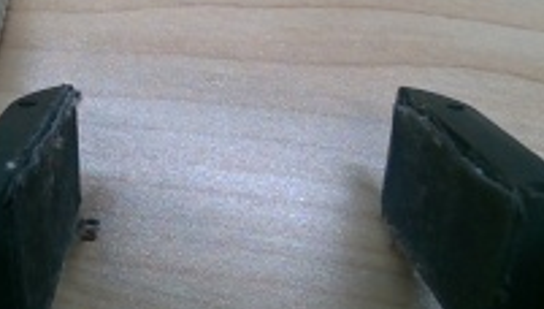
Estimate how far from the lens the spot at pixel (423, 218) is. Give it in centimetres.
8.7cm
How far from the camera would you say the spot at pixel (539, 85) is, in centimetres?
12.9cm
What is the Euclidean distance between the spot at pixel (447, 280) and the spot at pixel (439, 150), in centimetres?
1.7cm
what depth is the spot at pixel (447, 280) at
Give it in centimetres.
8.2cm
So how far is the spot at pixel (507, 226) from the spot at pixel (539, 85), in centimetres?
7.0cm
